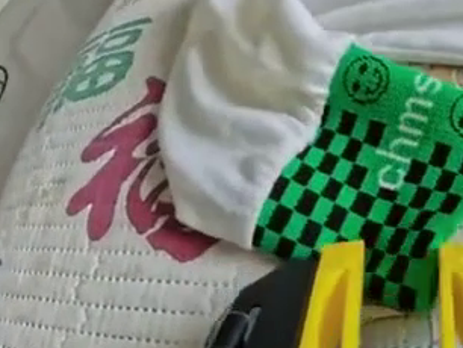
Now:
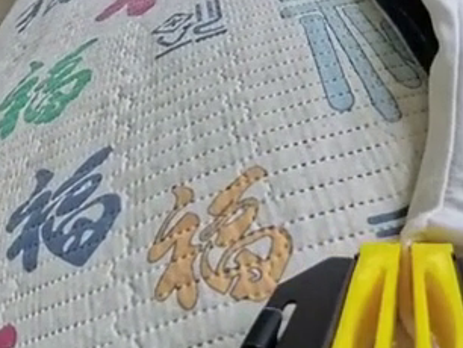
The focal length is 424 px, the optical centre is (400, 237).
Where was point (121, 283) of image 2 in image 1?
hidden
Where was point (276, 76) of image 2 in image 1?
out of view
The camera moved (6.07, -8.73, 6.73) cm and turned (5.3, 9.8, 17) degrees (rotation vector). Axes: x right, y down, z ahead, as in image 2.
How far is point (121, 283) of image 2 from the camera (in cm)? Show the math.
In image 1: hidden, so can't triangulate
Estimated depth ≈ 18.7 cm
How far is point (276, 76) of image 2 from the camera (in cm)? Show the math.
In image 1: out of view, so can't triangulate
Estimated depth ≈ 25.7 cm
